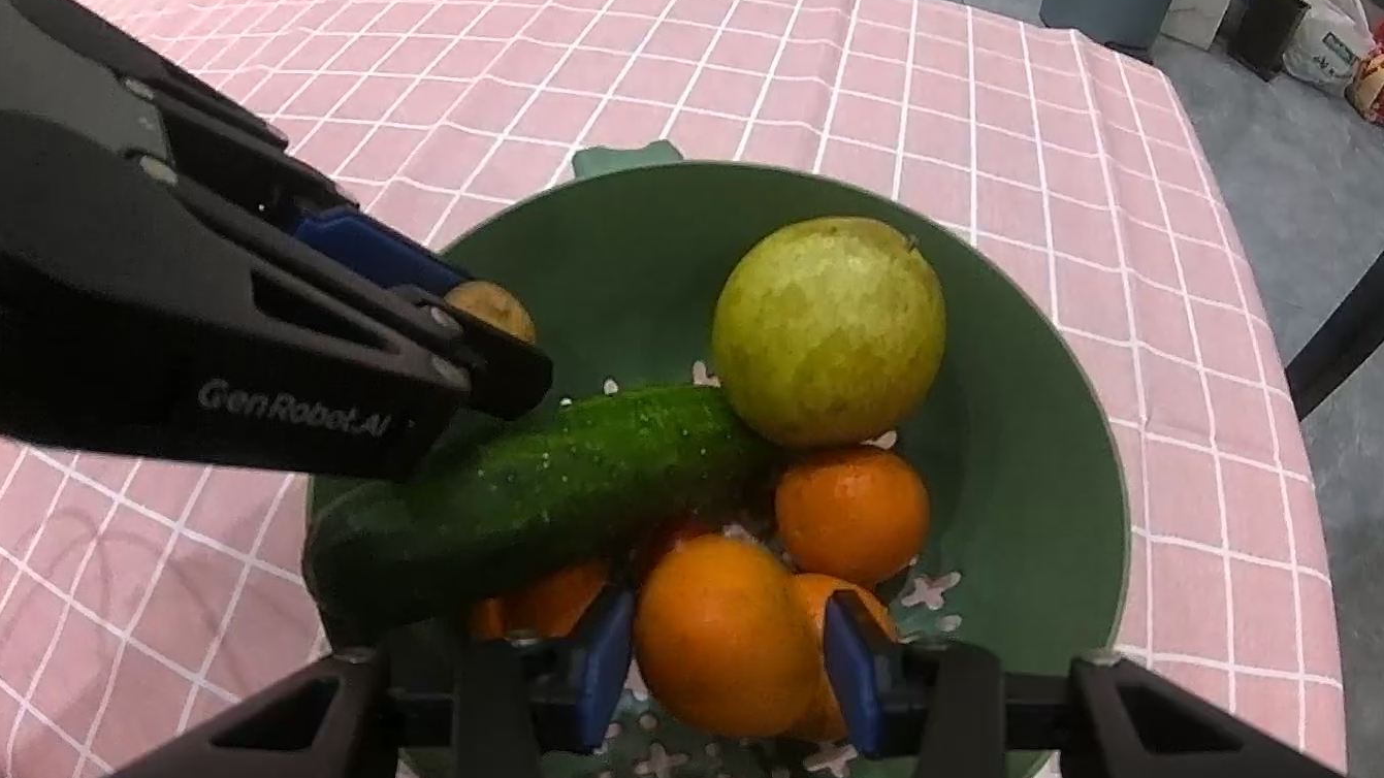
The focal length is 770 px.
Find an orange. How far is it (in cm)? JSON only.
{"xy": [853, 513], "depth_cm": 20.7}
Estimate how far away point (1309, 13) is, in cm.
125.9
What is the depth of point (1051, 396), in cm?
19.9
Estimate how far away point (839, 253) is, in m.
0.190
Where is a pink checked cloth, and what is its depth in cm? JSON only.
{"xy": [101, 606], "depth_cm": 20.8}
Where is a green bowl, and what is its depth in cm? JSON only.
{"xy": [617, 261], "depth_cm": 23.5}
